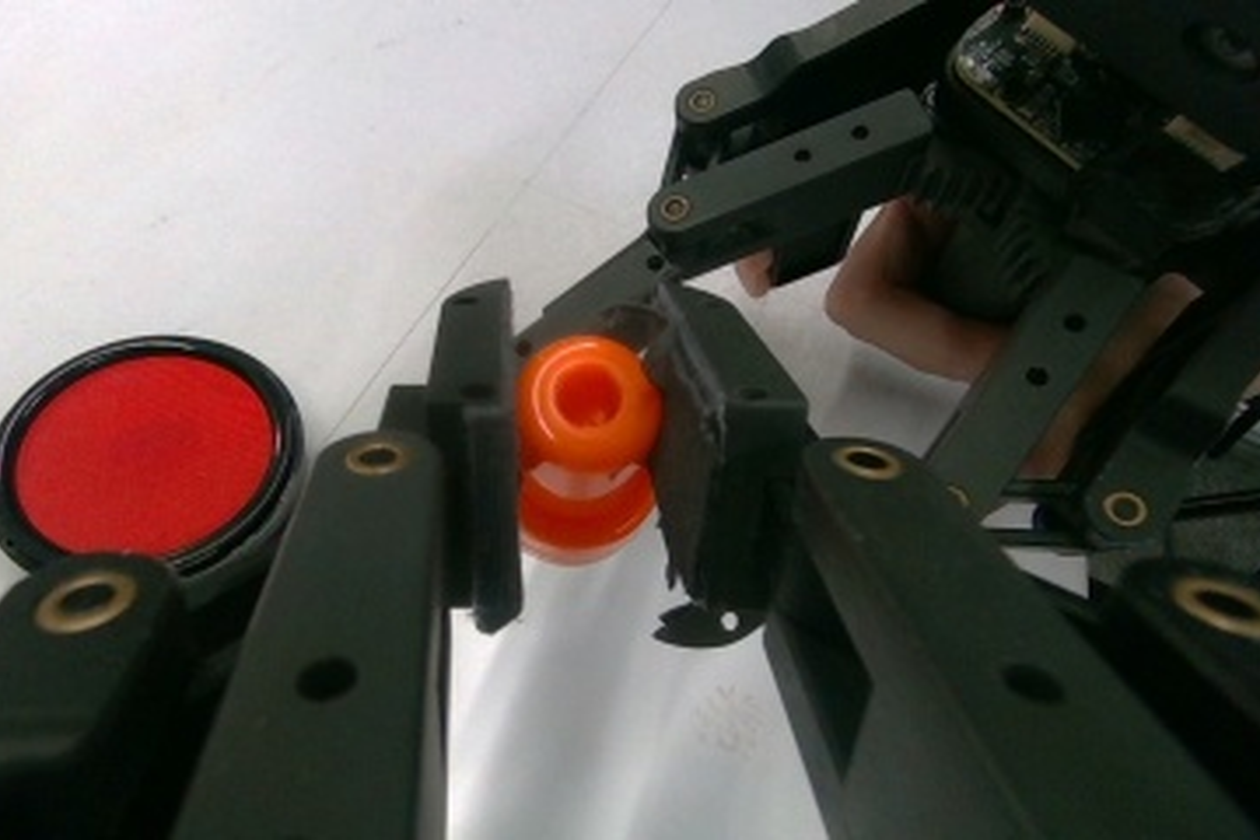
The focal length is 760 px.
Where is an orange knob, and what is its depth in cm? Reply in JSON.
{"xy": [586, 393], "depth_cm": 10.6}
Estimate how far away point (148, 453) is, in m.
0.173
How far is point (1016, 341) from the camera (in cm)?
11.7
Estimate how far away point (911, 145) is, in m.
0.130
